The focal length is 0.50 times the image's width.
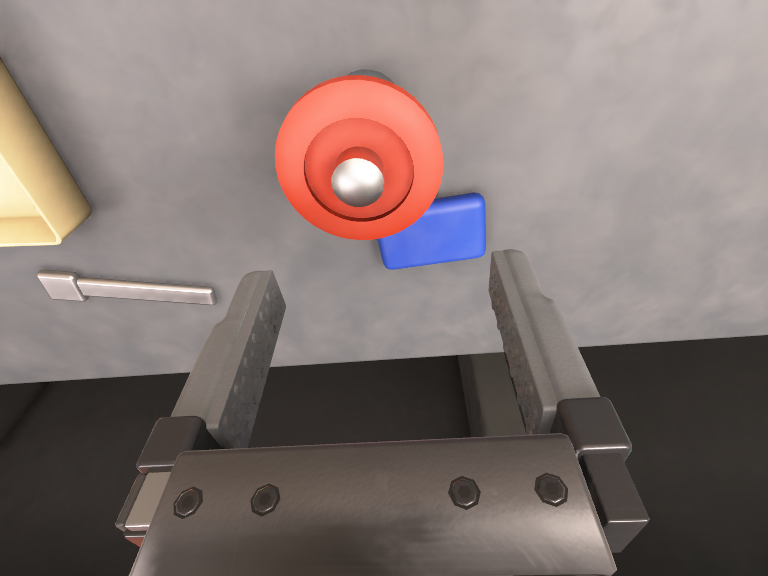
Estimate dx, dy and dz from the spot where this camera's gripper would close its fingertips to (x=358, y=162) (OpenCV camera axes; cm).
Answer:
(-1.1, -5.6, 5.5)

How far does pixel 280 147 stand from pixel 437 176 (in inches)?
3.15

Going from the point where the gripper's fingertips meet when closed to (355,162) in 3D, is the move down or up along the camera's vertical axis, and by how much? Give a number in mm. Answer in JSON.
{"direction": "up", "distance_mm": 56}

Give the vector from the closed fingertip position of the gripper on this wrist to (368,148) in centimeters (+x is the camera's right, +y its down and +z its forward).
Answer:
(-0.7, -6.6, 6.6)

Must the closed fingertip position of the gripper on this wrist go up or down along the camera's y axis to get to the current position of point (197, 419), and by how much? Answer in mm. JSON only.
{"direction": "down", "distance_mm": 31}

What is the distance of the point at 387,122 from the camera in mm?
184

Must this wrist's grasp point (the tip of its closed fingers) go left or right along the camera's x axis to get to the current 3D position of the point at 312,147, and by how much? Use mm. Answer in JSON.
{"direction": "left", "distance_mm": 35}

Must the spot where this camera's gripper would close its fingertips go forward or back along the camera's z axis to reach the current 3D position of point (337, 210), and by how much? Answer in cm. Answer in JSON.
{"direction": "forward", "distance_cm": 8.9}

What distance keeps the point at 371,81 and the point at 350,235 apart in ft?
0.268

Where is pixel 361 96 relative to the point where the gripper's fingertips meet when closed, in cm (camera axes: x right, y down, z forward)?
(-1.0, -8.3, 4.7)

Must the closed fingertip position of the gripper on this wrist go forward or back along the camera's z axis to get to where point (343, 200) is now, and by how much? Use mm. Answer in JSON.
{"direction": "forward", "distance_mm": 68}

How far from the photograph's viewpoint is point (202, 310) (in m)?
0.406

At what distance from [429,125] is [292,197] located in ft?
0.262

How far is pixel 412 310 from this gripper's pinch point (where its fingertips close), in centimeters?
27.6

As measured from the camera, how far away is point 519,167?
30.1 cm

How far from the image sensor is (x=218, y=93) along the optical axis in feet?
0.878

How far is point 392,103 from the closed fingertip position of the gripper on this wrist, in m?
0.095

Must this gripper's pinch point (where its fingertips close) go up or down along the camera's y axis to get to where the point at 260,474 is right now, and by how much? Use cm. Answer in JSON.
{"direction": "down", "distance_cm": 3.4}

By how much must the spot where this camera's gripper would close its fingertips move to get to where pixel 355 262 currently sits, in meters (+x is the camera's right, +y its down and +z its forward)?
(-0.026, -0.021, 0.233)

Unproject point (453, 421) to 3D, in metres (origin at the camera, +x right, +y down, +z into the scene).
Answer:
(0.145, 0.279, 0.826)
